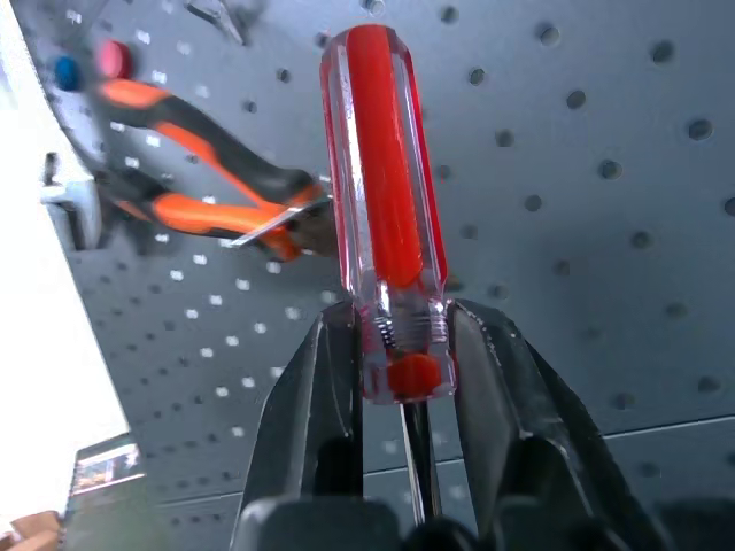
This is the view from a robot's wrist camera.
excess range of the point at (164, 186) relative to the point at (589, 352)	81 mm
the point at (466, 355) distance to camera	85 mm
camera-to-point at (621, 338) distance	149 mm
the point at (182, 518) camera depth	293 mm
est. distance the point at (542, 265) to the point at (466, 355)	85 mm
